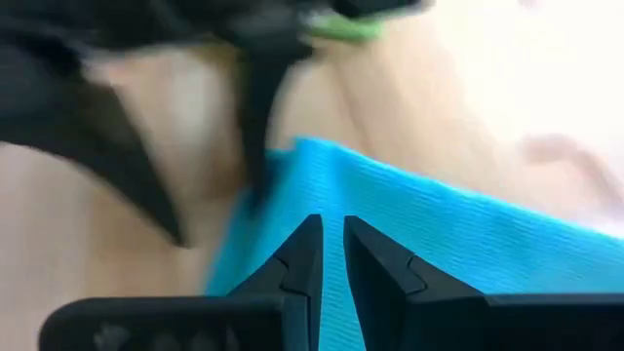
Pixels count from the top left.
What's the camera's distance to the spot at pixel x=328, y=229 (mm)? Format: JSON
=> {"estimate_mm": 137}
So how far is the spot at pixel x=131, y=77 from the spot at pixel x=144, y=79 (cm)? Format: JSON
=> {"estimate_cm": 0.8}
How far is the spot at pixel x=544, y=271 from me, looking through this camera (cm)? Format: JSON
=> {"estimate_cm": 13.0}
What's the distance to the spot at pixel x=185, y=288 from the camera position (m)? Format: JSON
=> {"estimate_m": 0.135}
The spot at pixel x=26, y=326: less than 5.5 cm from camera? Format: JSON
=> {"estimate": false}
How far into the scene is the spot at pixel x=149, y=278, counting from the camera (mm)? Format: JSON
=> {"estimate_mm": 136}
